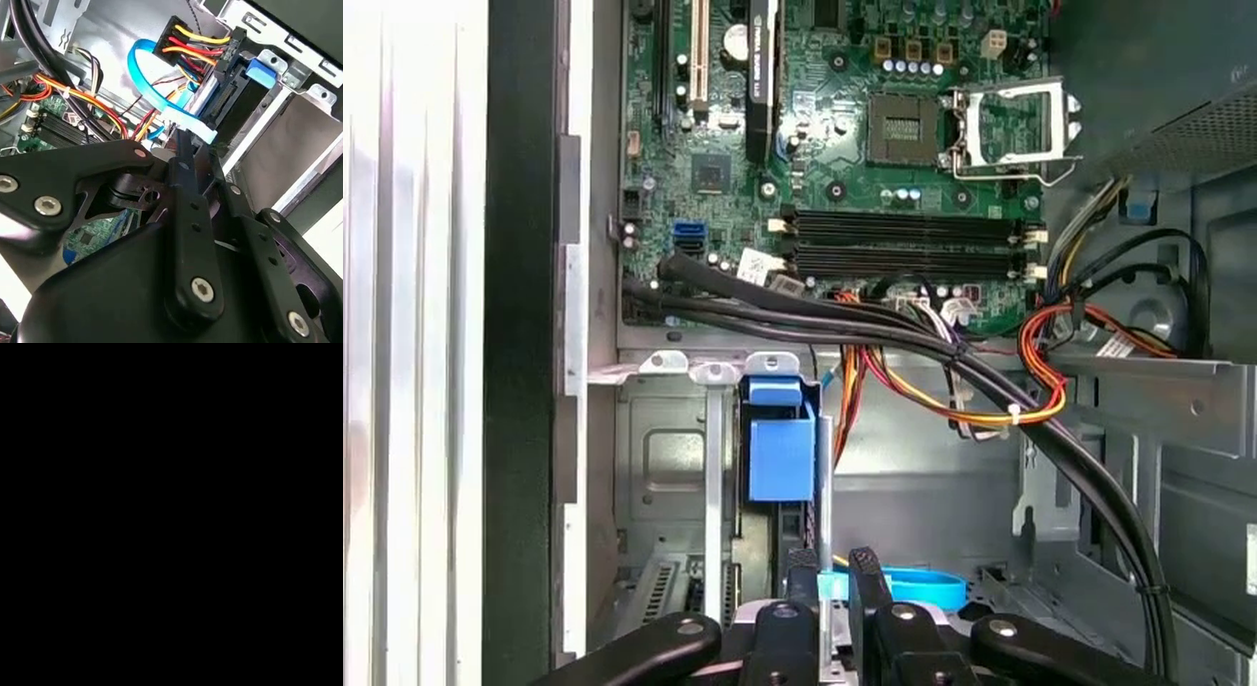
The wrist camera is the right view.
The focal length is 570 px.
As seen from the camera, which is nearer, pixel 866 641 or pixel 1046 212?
pixel 866 641

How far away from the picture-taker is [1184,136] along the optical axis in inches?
10.41

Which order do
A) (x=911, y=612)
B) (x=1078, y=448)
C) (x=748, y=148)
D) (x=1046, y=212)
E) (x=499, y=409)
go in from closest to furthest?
1. (x=911, y=612)
2. (x=499, y=409)
3. (x=1078, y=448)
4. (x=748, y=148)
5. (x=1046, y=212)

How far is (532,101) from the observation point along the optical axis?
15.8cm

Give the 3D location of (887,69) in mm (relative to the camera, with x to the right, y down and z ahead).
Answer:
(50, -160, 322)

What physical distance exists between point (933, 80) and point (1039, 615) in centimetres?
30.4

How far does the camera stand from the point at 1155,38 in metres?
0.26

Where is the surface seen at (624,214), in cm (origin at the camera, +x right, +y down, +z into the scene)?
(-9.5, -7.3, 30.4)

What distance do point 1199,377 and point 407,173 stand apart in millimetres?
407

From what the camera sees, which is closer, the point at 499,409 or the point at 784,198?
the point at 499,409

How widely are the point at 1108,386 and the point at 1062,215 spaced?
0.412 ft

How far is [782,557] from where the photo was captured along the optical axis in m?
0.19

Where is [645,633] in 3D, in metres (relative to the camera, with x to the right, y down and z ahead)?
(-0.028, 0.052, 0.102)

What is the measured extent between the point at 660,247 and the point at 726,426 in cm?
16.1

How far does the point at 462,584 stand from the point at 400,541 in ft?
0.14

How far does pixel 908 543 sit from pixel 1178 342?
8.41 inches

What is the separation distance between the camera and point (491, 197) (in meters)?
0.16

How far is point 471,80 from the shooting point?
317 millimetres

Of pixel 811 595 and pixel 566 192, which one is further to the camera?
pixel 566 192

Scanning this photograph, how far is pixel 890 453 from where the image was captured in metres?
0.35

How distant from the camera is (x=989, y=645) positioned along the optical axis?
10.3 cm

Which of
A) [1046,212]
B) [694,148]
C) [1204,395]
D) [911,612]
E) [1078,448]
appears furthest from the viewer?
[1046,212]

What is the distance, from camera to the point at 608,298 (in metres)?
0.30
